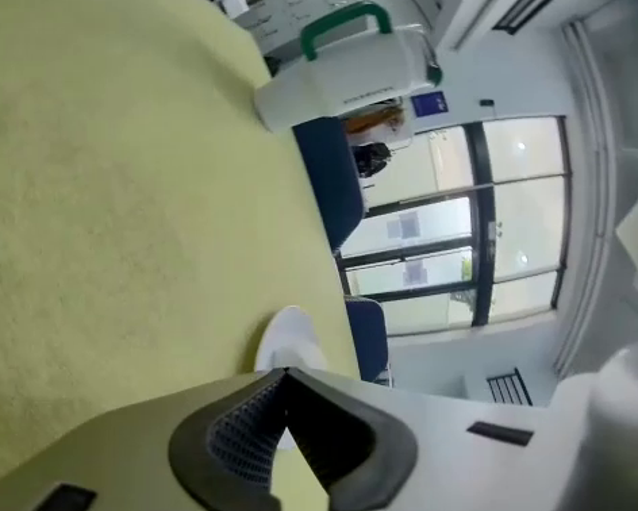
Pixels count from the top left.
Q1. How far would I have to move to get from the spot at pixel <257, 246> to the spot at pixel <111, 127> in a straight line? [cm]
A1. 15.6 cm

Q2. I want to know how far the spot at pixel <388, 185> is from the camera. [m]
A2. 2.959 m

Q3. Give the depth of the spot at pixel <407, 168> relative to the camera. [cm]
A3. 281.7 cm

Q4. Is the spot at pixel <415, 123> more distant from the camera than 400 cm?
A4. No

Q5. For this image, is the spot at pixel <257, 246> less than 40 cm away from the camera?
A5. Yes

